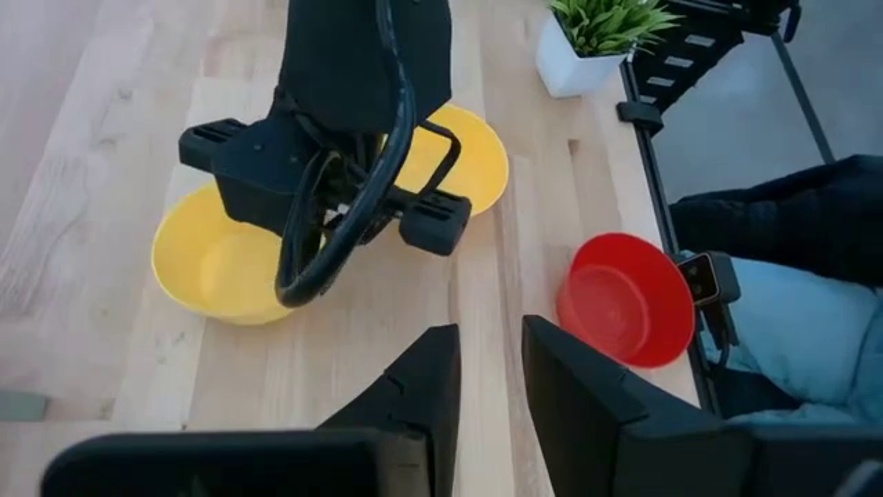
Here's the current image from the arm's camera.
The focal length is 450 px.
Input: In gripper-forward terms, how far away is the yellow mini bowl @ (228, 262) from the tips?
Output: About 226 mm
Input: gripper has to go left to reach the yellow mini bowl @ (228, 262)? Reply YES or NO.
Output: YES
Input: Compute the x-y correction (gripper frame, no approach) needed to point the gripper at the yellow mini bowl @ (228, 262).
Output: Left: 180 mm, then down: 70 mm
